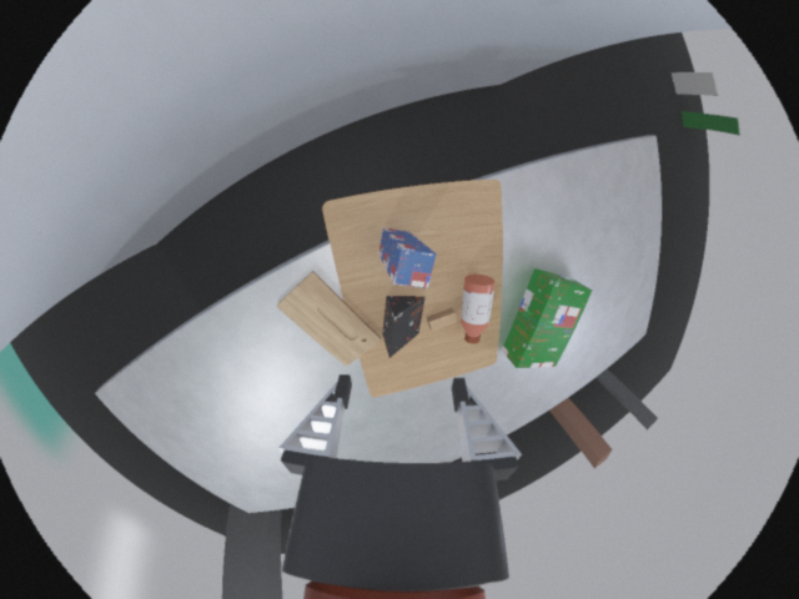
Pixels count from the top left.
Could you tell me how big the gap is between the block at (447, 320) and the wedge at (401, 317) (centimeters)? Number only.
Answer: 0.8
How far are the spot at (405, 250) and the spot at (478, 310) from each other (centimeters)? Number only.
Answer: 21.3
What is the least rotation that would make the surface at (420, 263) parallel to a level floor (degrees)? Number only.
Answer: 0
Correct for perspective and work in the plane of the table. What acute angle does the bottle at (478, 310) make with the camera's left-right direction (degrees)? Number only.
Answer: 89
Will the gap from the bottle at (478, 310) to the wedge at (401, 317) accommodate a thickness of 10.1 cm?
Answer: No.
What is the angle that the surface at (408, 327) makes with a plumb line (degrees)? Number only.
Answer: 44
